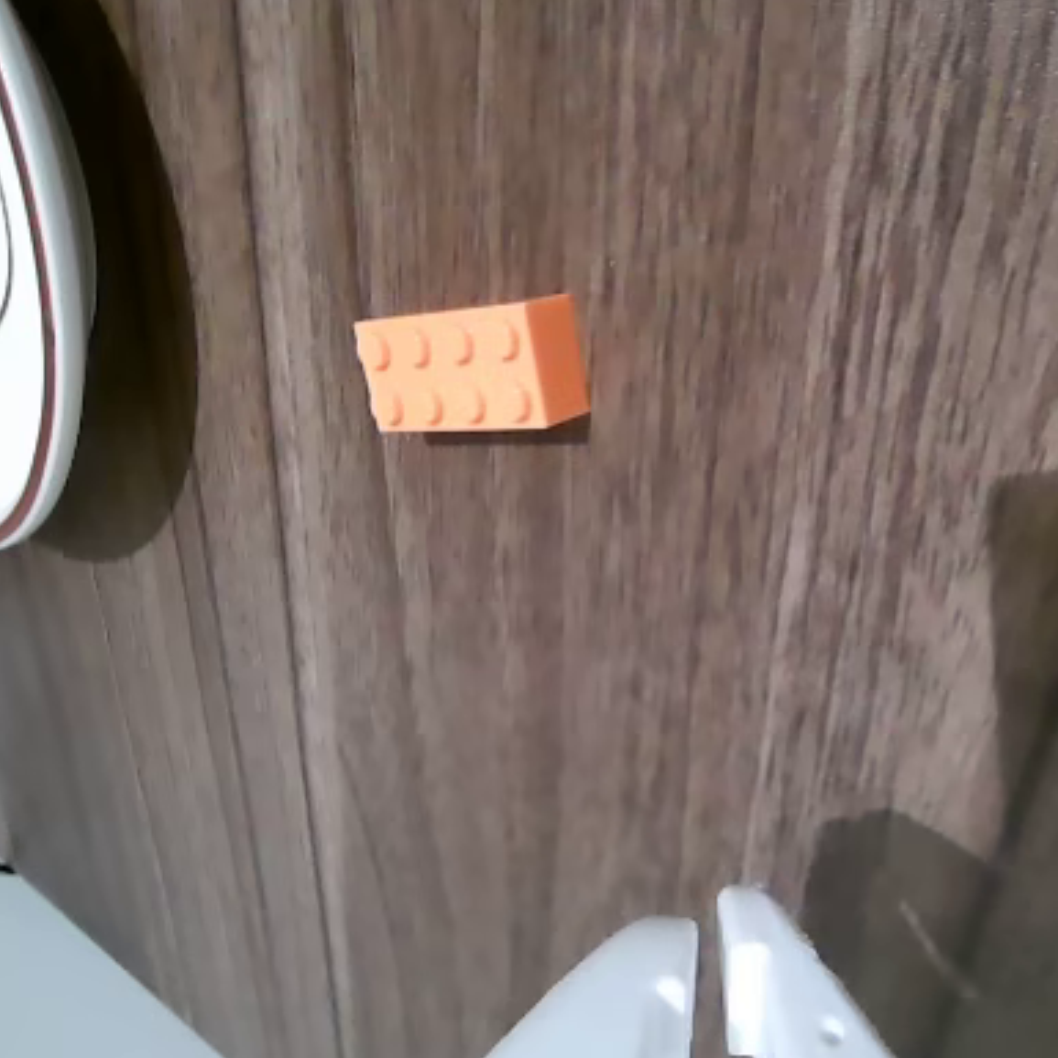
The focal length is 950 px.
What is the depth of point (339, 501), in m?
0.187
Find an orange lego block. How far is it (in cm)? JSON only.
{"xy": [474, 369], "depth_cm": 13.8}
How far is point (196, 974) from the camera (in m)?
0.318
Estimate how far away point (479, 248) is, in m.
0.146
